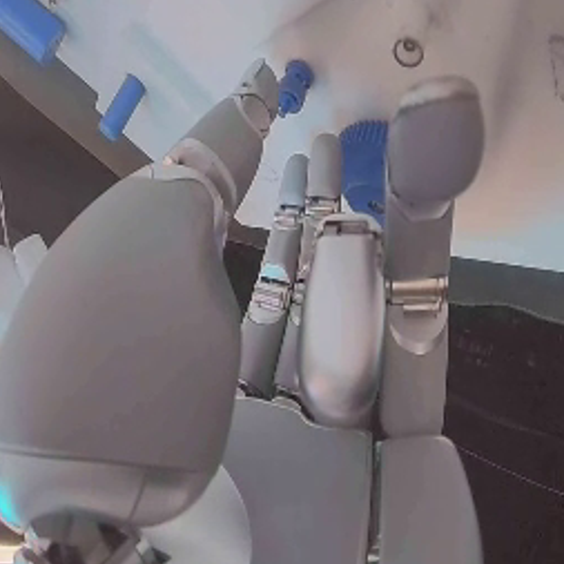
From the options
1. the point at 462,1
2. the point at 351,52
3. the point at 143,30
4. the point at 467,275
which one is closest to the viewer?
the point at 462,1

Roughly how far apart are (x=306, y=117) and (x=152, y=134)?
151 millimetres

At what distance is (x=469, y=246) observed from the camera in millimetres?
176

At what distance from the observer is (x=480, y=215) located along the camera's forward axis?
14.7 centimetres

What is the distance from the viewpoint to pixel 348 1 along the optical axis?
3.35 inches

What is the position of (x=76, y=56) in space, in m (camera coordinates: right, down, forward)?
(-0.172, -0.154, 0.188)

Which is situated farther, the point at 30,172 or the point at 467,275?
the point at 30,172

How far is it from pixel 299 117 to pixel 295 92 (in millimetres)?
37

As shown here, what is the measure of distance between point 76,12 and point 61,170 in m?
0.872

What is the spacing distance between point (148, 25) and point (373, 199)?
144mm

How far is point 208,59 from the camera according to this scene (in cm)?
13.8

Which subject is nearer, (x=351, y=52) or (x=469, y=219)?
(x=351, y=52)

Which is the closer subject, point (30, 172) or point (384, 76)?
point (384, 76)

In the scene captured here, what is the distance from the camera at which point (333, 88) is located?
4.95 inches

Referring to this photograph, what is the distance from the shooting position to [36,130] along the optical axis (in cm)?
69.3

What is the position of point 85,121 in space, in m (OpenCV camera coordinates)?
(-0.304, -0.199, 0.377)

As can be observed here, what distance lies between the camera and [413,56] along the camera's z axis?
0.093 m

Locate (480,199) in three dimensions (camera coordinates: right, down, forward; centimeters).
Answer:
(10.2, -2.9, 13.8)

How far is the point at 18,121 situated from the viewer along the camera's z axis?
2.129ft

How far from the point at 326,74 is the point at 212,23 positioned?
0.055m

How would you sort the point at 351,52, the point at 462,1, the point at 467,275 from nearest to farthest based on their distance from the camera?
the point at 462,1, the point at 351,52, the point at 467,275

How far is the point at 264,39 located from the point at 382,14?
0.049 meters

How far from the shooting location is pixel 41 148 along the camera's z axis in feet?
2.350
